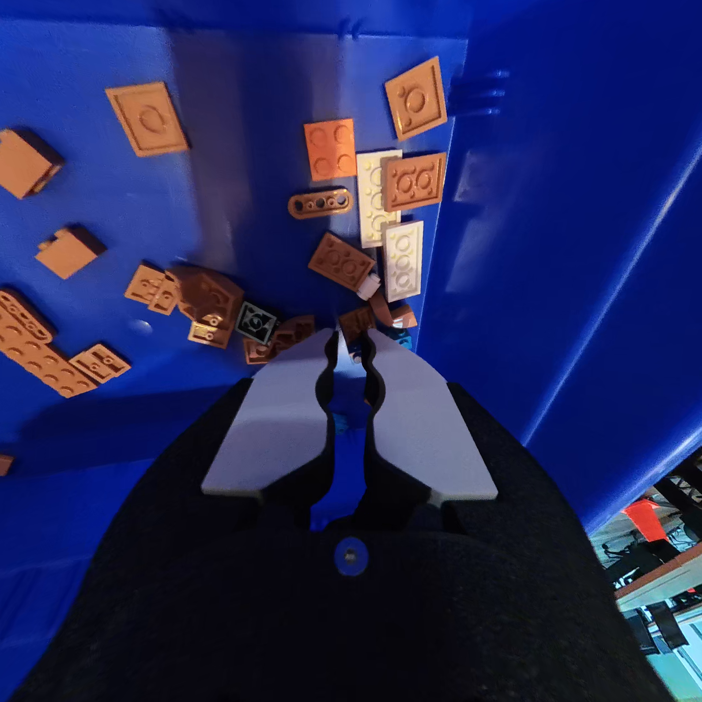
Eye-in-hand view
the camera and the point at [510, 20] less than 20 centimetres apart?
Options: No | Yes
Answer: Yes
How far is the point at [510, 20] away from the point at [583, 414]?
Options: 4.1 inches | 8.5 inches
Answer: 4.1 inches
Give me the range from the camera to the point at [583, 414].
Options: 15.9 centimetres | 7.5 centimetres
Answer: 7.5 centimetres
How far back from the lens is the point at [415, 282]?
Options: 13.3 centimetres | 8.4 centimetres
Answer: 13.3 centimetres
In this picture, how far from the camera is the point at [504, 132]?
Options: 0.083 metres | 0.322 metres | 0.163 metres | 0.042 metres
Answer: 0.083 metres
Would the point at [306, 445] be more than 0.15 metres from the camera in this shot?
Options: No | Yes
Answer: No
